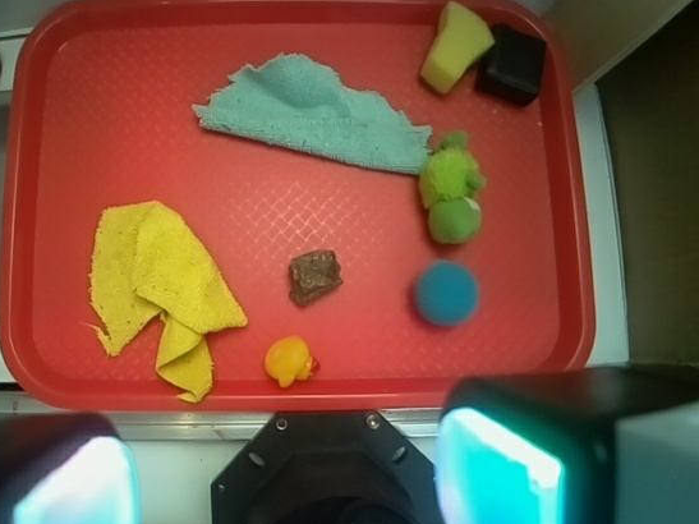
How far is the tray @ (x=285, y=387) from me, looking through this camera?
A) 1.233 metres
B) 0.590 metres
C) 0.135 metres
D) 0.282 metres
D
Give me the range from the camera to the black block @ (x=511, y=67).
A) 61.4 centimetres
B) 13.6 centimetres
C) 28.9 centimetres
C
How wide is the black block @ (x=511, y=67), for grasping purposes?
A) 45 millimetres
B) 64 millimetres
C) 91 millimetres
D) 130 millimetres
A
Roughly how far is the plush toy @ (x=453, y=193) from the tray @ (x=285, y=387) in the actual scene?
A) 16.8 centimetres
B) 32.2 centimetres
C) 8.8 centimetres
A
